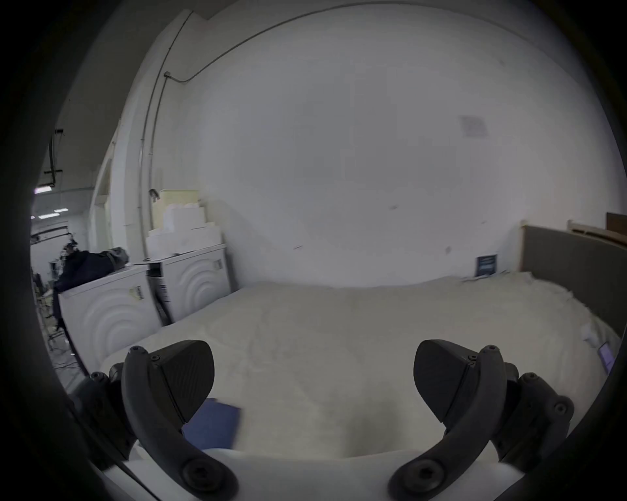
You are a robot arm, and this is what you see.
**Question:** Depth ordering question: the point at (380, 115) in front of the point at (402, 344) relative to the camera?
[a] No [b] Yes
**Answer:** a

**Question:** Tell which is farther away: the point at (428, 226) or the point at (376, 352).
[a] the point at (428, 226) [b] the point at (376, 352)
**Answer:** a

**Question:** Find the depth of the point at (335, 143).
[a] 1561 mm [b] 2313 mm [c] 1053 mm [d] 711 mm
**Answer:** c

